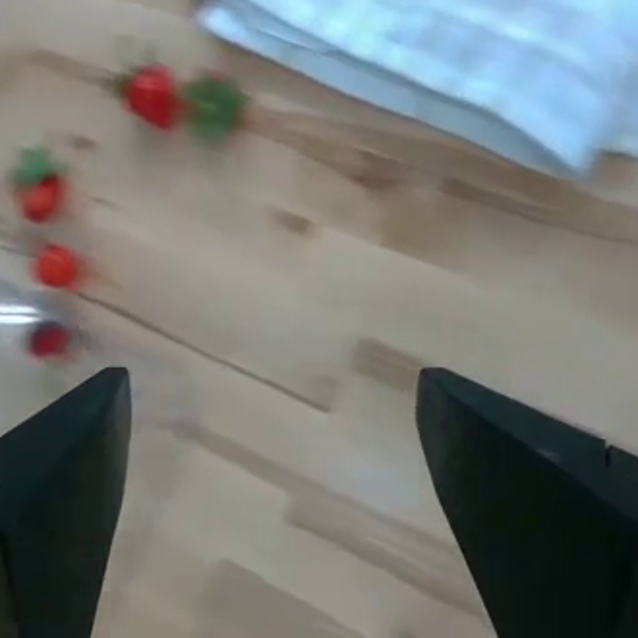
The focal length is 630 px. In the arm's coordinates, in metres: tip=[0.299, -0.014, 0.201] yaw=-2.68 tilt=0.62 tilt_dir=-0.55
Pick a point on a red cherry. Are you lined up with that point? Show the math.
Red cherry: at (55, 260)
Spot straight below the gripper: (403, 388)
Offset right in the image ~ -0.184 m
Offset up in the image ~ 0.070 m
Image right, in the arm's axes = (cos(yaw), sin(yaw)) = (cos(-2.68), sin(-2.68)) = (-0.895, -0.445)
Image up, in the arm's axes = (-sin(yaw), cos(yaw)) = (0.445, -0.895)
Move = offset right * image right + offset up * image up = -0.184 * (-0.895, -0.445) + 0.070 * (0.445, -0.895) = (0.196, 0.019) m
Goal = tip + move = (0.299, -0.014) + (0.196, 0.019) = (0.495, 0.005) m
Distance to move = sqrt(0.196**2 + 0.019**2) = 0.197 m
Lined up (within 0.02 m)? 0.197 >= 0.02, so no
